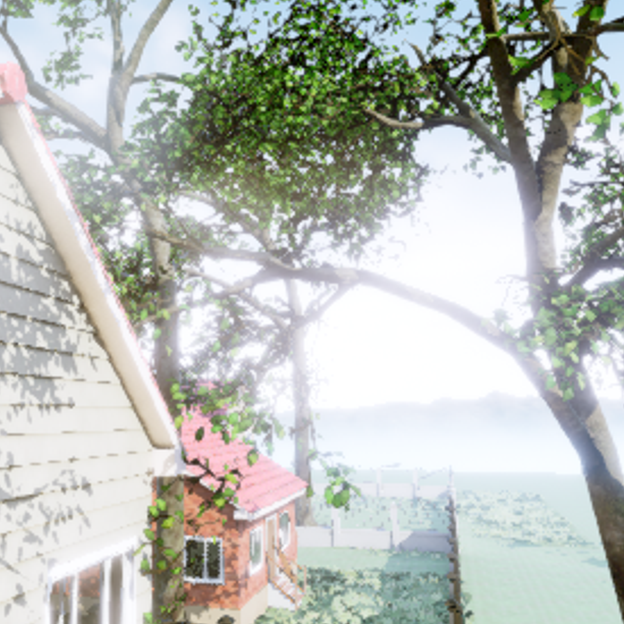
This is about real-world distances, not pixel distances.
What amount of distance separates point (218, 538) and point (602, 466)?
16.0 metres

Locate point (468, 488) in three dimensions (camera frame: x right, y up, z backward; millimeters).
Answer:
(14565, -16832, -81363)

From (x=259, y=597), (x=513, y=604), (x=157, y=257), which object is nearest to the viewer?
(x=157, y=257)

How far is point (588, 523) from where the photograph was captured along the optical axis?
57131 millimetres

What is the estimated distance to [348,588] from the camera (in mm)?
32639

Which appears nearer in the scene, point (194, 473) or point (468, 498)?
point (194, 473)

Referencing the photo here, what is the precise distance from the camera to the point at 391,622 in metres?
27.6

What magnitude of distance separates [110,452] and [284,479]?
86.3 feet

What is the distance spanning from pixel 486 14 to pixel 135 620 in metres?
9.49

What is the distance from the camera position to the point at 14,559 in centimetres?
604

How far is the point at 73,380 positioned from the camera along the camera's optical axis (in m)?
7.14

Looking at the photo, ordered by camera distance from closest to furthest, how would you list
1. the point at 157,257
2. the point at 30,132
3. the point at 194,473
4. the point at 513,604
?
the point at 30,132 → the point at 157,257 → the point at 194,473 → the point at 513,604

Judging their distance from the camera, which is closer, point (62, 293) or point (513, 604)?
point (62, 293)

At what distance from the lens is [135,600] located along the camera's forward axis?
8433mm

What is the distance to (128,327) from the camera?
26.1 ft

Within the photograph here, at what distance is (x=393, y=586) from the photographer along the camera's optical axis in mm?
33674

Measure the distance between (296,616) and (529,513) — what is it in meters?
36.5

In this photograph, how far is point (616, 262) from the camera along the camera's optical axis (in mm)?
11636

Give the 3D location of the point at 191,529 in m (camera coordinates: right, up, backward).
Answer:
(-4.37, -7.28, -26.19)

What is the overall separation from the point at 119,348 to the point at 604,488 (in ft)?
27.8

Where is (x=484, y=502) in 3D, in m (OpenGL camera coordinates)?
(13.20, -14.87, -67.11)

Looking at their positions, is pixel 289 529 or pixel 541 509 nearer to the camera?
pixel 289 529

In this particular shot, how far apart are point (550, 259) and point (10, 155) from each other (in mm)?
9532
